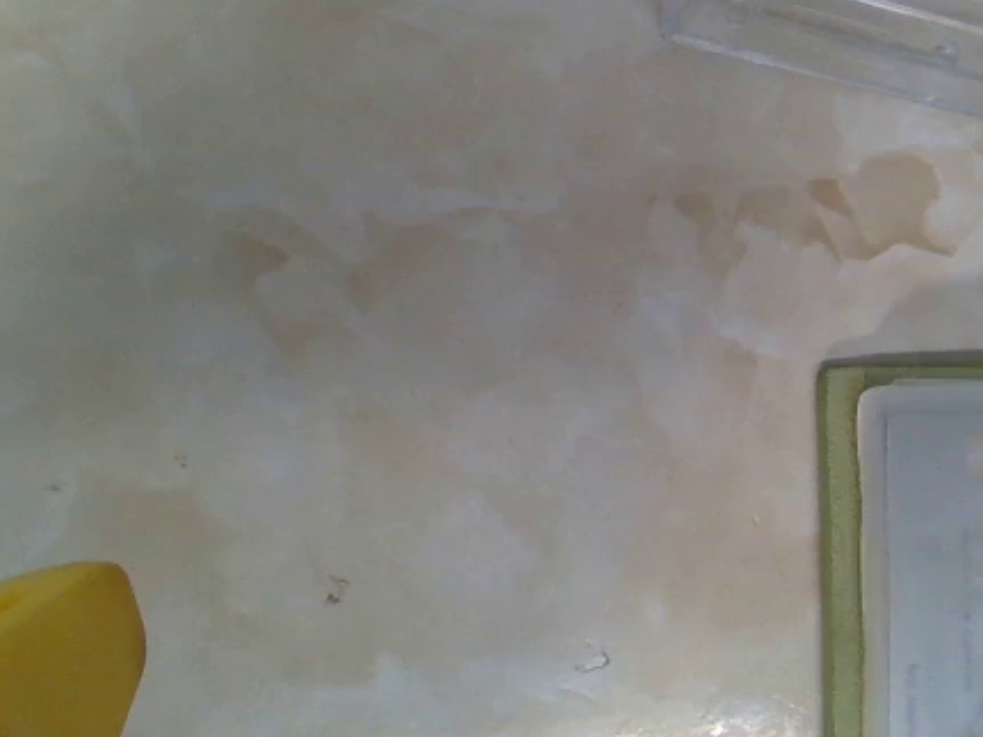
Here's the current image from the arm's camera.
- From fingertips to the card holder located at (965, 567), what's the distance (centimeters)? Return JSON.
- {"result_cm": 15.5}
